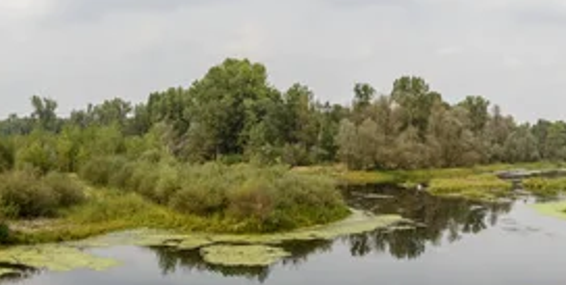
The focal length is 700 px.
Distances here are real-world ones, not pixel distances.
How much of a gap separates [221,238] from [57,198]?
38.3 ft

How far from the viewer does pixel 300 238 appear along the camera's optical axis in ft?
111

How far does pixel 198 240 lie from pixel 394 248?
9.04m

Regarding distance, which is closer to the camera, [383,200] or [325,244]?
[325,244]

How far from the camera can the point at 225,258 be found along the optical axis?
90.8 feet

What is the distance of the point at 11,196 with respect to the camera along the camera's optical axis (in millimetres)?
36623

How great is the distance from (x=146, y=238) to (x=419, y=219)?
58.1 ft

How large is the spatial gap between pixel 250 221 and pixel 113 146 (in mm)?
25722

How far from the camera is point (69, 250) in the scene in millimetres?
28654

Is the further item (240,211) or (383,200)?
(383,200)

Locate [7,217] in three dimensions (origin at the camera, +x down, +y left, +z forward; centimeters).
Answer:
(378, 1384, 3507)

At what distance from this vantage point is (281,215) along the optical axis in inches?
1474

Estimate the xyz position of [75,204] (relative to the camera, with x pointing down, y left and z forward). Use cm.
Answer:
(365, 1203, 4060)

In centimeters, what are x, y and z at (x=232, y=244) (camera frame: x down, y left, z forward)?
(462, 230, 3150)

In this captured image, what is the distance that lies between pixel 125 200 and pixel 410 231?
15966mm

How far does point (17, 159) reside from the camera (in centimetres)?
4808

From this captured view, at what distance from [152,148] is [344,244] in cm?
2896

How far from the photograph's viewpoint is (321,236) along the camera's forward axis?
112 feet

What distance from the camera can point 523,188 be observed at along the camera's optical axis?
69277mm

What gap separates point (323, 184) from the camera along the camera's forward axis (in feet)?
138

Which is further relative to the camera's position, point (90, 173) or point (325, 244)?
point (90, 173)
